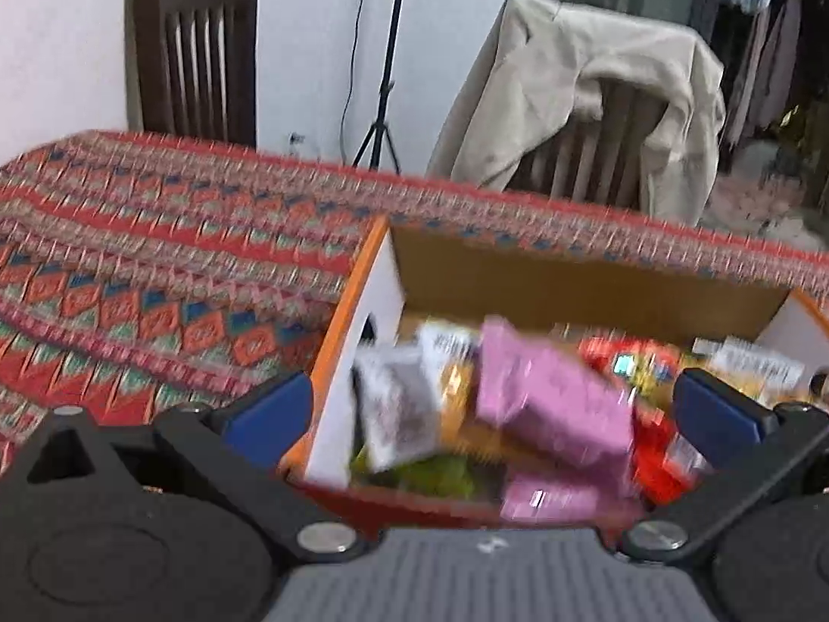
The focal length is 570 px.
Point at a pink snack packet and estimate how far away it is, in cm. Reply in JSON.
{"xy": [538, 393], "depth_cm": 23.5}
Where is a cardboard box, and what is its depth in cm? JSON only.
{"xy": [408, 273], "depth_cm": 39.5}
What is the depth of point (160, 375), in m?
0.290
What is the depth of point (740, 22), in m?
2.864
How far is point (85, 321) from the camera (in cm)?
30.9
